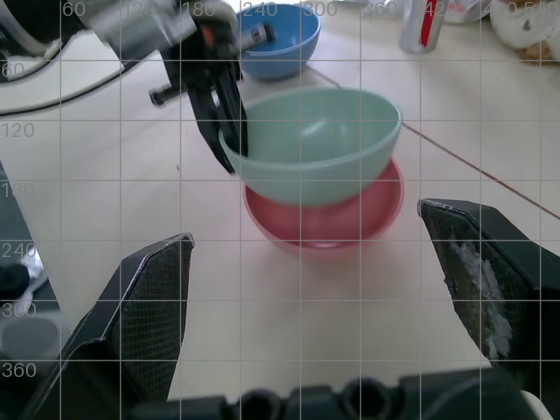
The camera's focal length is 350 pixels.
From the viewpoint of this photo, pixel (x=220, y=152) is 26.8 cm away.
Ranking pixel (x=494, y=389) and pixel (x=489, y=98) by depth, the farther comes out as pixel (x=489, y=98).
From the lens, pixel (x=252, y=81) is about 46.4 cm away.
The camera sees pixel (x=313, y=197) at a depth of 23.0 cm.
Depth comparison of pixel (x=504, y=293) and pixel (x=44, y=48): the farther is pixel (x=44, y=48).
